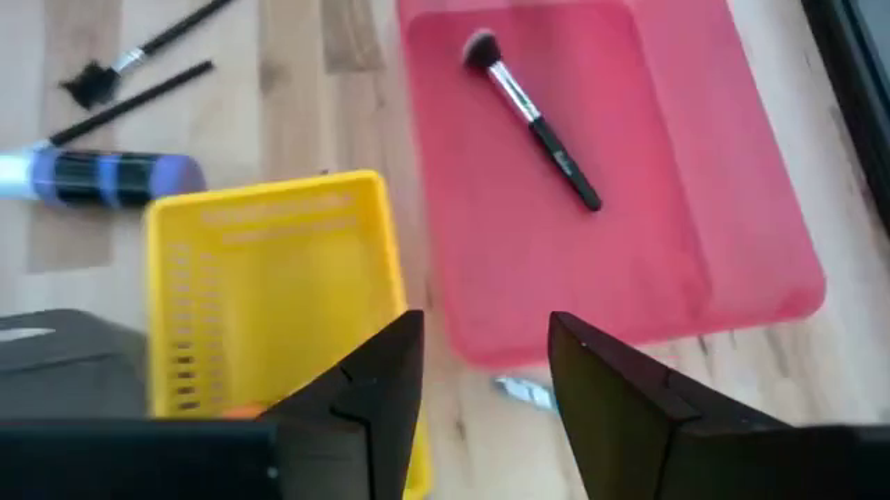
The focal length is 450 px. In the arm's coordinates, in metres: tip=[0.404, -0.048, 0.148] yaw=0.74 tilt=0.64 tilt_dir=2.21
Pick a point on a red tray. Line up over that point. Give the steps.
Red tray: pixel (690, 263)
Spot straight below the gripper: (443, 358)
Gap right in the picture: about 0.157 m
Gap up in the picture: about 0.060 m
Picture right, in the arm's axes = (cos(yaw), sin(yaw)) = (cos(0.74), sin(0.74)) = (0.738, 0.674)
Picture up, in the arm's axes = (-sin(yaw), cos(yaw)) = (-0.674, 0.738)
Move = gap right * picture right + gap up * picture up = 0.157 * (0.738, 0.674) + 0.060 * (-0.674, 0.738) = (0.075, 0.150) m
Target = tip + move = (0.404, -0.048) + (0.075, 0.150) = (0.479, 0.102) m
Length of the move = sqrt(0.075^2 + 0.150^2) = 0.168 m
Lined up before moving (within 0.02 m)? 0.168 >= 0.02, so no
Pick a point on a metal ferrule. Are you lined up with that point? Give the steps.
Metal ferrule: pixel (498, 74)
Spot straight below the gripper: (443, 358)
Gap right in the picture: about 0.033 m
Gap up in the picture: about 0.182 m
Picture right, in the arm's axes = (cos(yaw), sin(yaw)) = (cos(0.74), sin(0.74)) = (0.738, 0.674)
Picture up, in the arm's axes = (-sin(yaw), cos(yaw)) = (-0.674, 0.738)
Move = gap right * picture right + gap up * picture up = 0.033 * (0.738, 0.674) + 0.182 * (-0.674, 0.738) = (-0.098, 0.157) m
Target = tip + move = (0.404, -0.048) + (-0.098, 0.157) = (0.306, 0.109) m
Length of the move = sqrt((-0.098)^2 + 0.157^2) = 0.185 m
Lined up (within 0.02 m)? 0.185 >= 0.02, so no
